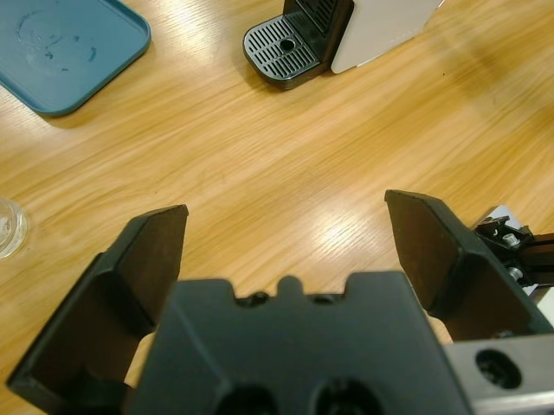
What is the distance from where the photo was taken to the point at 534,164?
1.241 feet

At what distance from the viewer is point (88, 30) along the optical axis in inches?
12.01

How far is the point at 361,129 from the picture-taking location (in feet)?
1.12

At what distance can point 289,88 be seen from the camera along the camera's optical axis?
332mm

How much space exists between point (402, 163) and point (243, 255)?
0.784 ft

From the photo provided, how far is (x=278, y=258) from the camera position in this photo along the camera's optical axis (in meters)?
0.29

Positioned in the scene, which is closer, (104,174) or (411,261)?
(411,261)

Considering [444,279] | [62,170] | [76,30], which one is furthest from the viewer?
[76,30]

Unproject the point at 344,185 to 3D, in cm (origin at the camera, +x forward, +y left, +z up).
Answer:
(32.2, -7.7, 4.9)

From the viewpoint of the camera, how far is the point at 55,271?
0.833 feet

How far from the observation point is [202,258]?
0.913 feet

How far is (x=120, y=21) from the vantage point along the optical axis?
0.31m

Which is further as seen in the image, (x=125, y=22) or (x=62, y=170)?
(x=125, y=22)

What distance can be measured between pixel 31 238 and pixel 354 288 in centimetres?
33.7

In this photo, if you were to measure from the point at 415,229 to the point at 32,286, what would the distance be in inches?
13.33

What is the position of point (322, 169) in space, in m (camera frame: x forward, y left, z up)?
(0.322, -0.050, 0.069)

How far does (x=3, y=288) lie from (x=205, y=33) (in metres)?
0.37

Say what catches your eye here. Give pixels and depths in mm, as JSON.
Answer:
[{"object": "cup", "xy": [10, 226], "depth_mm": 253}]
